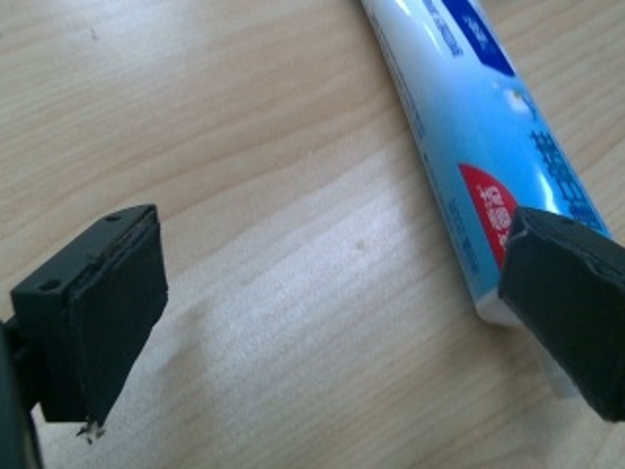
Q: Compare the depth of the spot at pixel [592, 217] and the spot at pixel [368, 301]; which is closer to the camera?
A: the spot at pixel [592, 217]
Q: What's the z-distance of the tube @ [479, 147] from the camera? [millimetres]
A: 120 mm
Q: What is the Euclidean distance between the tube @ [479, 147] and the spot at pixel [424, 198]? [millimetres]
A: 32 mm
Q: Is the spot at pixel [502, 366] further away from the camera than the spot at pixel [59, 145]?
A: no
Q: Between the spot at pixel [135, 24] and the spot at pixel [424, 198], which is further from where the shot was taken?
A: the spot at pixel [135, 24]
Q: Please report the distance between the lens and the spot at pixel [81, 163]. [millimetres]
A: 144 mm
